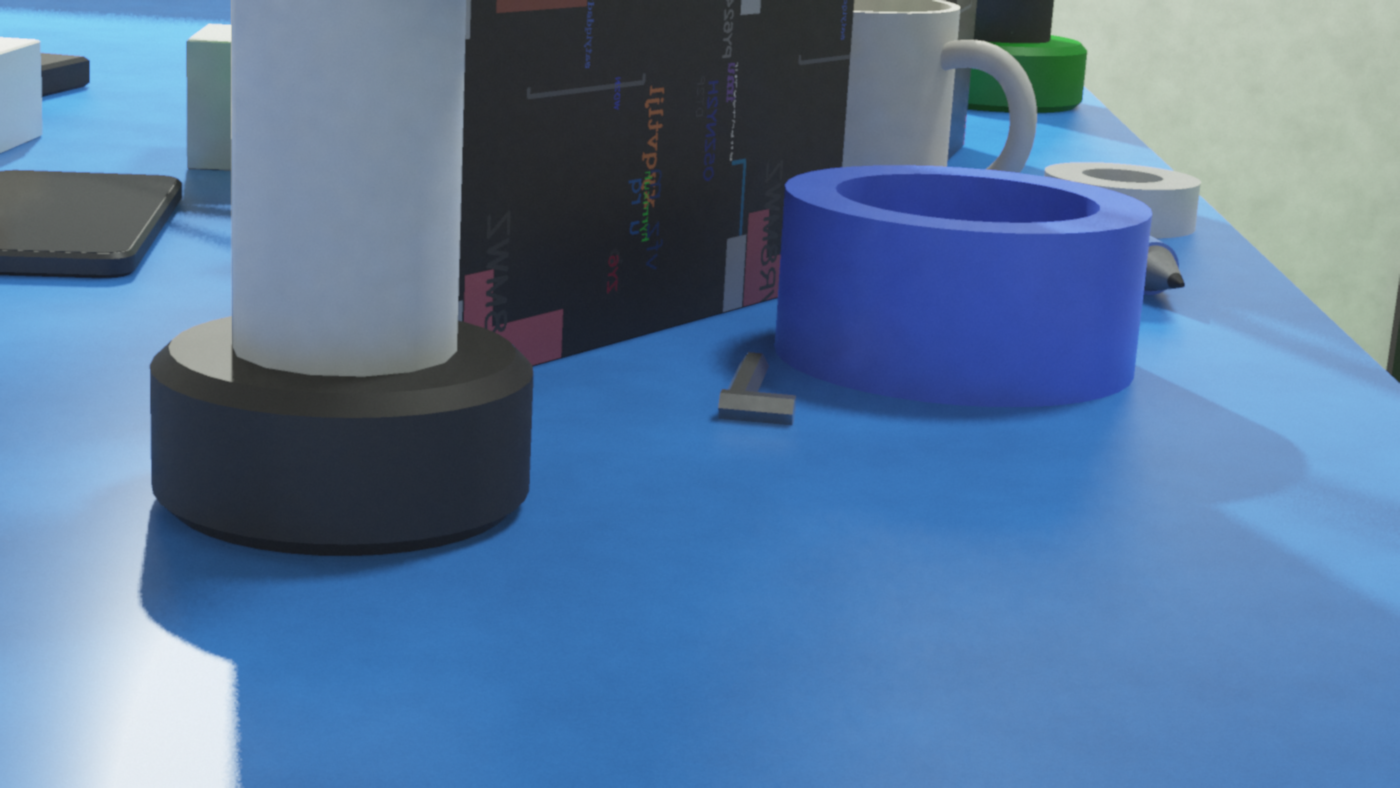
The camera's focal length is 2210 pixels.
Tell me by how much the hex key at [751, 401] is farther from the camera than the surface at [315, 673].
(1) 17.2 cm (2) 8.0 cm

1

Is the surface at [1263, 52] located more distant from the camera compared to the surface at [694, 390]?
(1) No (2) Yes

2

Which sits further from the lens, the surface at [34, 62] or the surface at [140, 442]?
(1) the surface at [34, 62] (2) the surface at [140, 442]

1

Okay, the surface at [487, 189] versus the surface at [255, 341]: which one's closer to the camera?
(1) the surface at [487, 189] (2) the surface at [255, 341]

2

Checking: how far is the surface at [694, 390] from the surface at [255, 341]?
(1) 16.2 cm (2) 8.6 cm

1

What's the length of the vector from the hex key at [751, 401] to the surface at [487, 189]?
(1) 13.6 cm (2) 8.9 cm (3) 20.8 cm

2

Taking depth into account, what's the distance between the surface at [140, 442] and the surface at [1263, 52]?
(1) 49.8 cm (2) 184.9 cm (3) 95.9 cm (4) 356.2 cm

4

